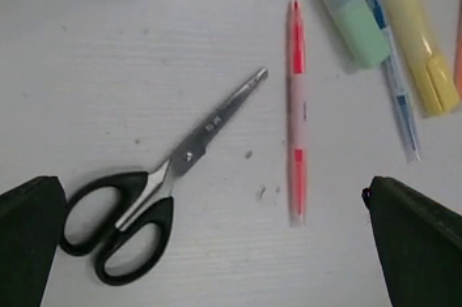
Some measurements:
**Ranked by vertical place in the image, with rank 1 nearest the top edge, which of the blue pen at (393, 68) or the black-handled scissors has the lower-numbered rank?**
the blue pen

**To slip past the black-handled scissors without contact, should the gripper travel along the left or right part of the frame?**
right

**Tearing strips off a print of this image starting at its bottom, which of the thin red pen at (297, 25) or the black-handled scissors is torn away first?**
the black-handled scissors

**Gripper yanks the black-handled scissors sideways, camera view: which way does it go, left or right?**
right

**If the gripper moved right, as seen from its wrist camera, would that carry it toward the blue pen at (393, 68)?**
yes

